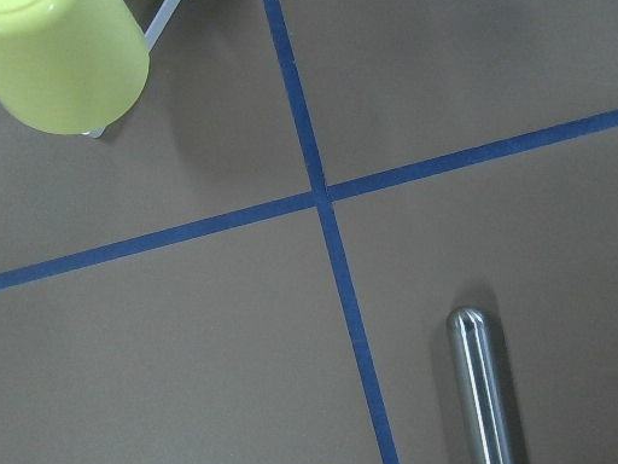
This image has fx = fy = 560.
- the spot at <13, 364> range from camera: 37 cm
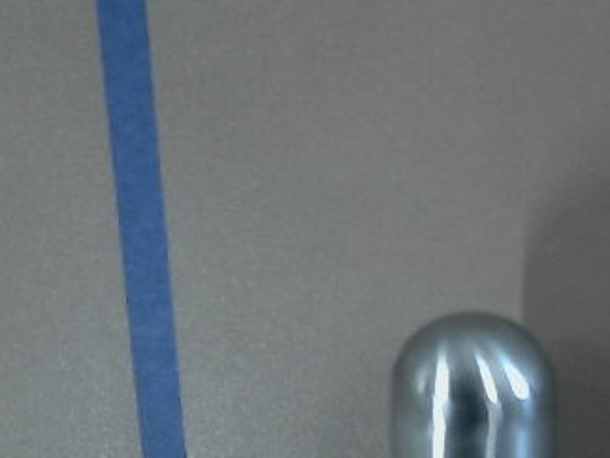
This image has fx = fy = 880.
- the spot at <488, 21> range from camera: 14 cm
